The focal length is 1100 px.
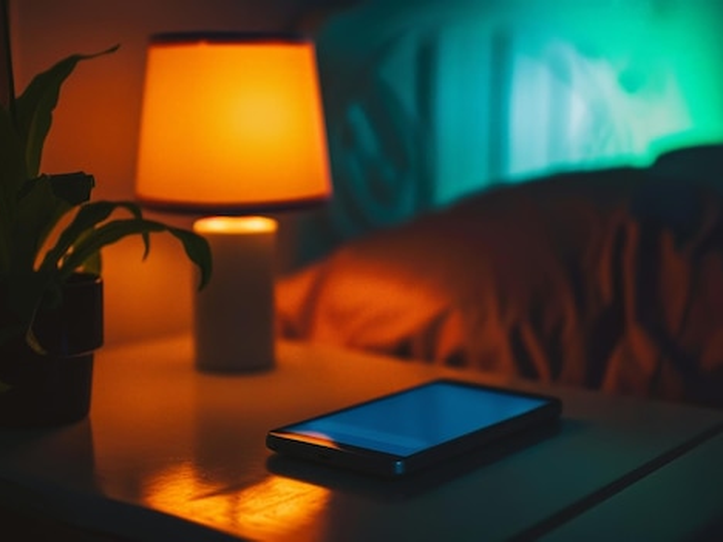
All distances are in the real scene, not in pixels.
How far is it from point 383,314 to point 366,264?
0.07 m

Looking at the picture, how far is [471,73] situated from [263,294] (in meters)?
0.55

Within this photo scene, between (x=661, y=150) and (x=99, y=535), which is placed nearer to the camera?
(x=99, y=535)

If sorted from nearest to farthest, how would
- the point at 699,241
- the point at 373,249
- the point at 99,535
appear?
1. the point at 99,535
2. the point at 699,241
3. the point at 373,249

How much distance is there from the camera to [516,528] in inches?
27.4

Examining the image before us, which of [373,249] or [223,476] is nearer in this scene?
[223,476]

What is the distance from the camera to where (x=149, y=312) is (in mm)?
1351

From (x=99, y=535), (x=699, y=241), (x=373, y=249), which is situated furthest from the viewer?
(x=373, y=249)

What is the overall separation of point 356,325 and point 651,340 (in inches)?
14.0

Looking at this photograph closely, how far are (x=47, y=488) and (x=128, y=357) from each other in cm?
44

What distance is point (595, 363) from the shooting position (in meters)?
1.12

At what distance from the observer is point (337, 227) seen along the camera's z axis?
5.39 feet

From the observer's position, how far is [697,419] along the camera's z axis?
97 centimetres

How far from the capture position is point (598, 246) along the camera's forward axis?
3.77ft

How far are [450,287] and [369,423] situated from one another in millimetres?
346

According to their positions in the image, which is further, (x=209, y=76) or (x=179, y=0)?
(x=179, y=0)

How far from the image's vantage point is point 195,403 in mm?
1033

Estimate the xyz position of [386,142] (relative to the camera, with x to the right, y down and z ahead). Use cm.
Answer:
(4, -19, 162)

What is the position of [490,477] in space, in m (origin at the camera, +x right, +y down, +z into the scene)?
(0.09, 0.15, 0.80)

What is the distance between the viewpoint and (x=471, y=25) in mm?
1558

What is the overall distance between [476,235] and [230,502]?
1.85 feet

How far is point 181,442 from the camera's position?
2.96 ft

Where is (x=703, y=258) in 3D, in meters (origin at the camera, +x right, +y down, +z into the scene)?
(0.33, -0.01, 1.07)
